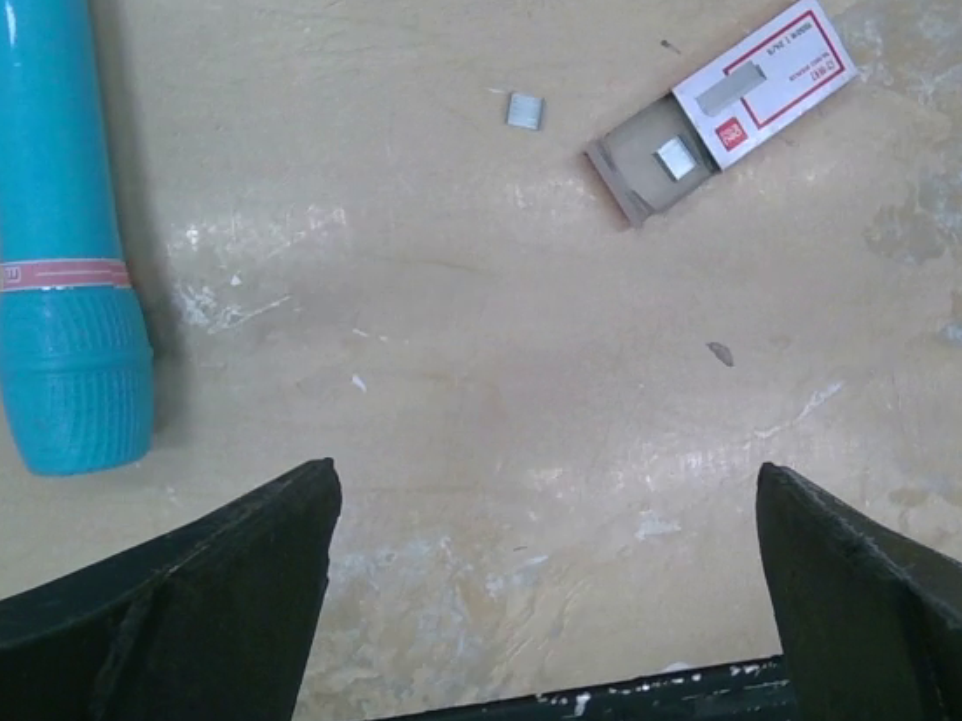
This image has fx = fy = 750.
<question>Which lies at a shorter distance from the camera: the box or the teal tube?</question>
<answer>teal tube</answer>
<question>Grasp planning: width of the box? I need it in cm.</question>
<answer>3.5</answer>
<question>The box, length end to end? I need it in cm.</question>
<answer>10.5</answer>
